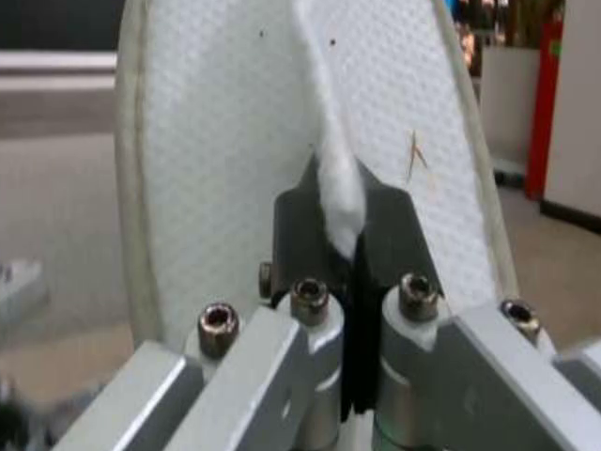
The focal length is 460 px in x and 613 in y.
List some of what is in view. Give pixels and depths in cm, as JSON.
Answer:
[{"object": "slipper", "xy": [235, 77], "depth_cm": 13.4}]

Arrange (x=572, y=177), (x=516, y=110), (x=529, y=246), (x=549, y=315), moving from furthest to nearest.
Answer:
(x=516, y=110) > (x=572, y=177) > (x=529, y=246) > (x=549, y=315)

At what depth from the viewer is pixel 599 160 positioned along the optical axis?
157.2 cm

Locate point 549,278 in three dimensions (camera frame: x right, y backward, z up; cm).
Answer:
(69.4, -127.5, -10.8)

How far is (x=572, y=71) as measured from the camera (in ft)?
5.288

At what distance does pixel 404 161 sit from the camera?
138 millimetres

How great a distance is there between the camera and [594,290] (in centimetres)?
121.9

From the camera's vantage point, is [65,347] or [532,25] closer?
[65,347]

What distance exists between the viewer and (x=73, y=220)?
5.317 ft

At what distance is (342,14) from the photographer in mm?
140

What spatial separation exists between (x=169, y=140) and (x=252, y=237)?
3.2 centimetres

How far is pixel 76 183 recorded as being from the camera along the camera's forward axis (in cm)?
193.3

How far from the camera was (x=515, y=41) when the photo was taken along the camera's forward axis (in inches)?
81.69

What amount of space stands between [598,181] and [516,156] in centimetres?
50.9

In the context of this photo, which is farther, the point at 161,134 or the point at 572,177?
the point at 572,177

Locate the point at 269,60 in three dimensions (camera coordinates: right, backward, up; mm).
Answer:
(-9, -135, 38)

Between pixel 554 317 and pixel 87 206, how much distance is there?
158.4cm

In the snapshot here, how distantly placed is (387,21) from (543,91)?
2026 mm
